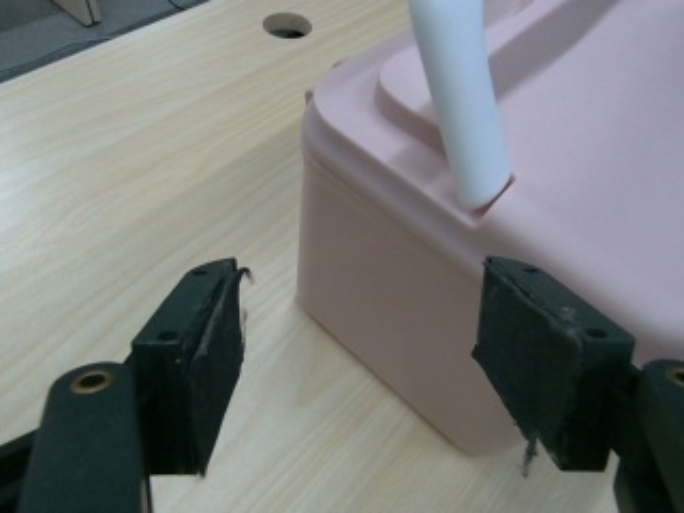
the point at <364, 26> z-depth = 18.9 inches.
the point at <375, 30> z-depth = 18.8 inches.
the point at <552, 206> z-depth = 5.7 inches.
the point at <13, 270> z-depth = 10.6 inches.
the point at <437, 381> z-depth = 8.6 inches.
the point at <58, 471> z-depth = 2.0 inches.
